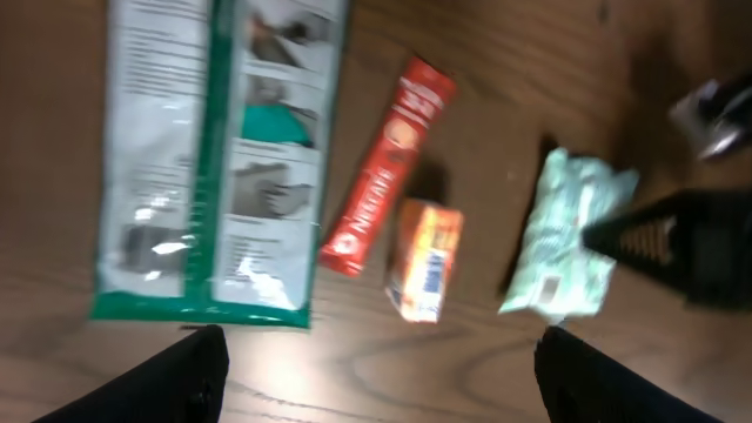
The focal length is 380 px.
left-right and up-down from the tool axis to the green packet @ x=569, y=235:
0.149 m right; 0.075 m down
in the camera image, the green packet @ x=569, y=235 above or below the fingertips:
above
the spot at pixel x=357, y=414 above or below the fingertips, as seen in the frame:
below
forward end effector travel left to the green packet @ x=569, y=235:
0.189 m
